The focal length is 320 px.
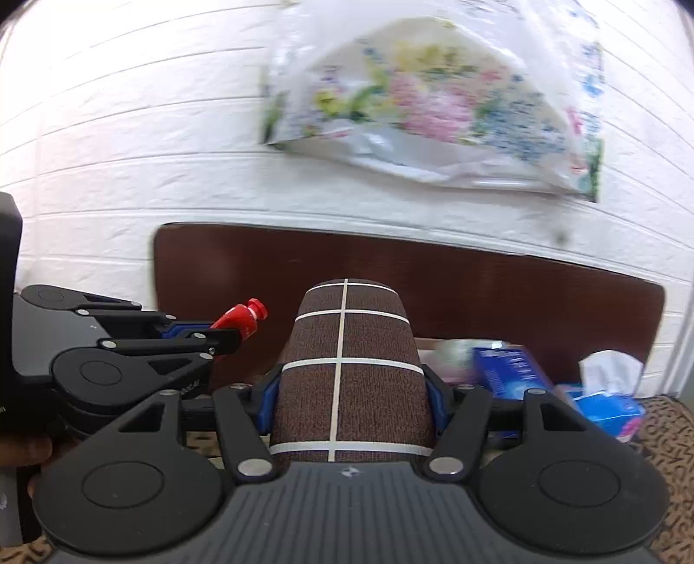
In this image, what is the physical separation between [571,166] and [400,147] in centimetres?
21.3

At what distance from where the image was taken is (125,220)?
0.37 meters

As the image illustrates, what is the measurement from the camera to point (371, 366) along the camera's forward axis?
0.358 ft

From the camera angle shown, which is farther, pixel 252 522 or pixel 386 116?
pixel 386 116

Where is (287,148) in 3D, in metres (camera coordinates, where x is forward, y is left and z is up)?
(0.340, 0.075, 0.173)

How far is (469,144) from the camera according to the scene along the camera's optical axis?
315mm

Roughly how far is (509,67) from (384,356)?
12.92 inches

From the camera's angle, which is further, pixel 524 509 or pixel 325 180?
pixel 325 180

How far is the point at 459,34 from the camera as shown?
230 millimetres

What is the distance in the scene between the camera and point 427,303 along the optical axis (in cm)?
39.0

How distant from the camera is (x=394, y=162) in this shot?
35.2 centimetres

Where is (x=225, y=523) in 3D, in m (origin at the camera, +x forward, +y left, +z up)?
(0.039, 0.020, -0.036)

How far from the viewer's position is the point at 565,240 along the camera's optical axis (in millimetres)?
392

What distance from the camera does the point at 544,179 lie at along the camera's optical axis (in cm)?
33.5

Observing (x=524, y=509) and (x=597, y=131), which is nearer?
(x=524, y=509)

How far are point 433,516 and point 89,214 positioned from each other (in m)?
0.56

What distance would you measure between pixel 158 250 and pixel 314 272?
0.22 meters

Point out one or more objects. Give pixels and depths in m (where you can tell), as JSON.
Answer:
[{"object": "flowered plastic bag", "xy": [434, 100], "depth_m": 0.295}, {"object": "blue tissue pack", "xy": [607, 404], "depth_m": 0.321}, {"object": "brown glasses case", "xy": [345, 360]}, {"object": "blue carton", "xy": [508, 369], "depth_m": 0.275}, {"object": "tube", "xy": [241, 317], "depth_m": 0.198}]
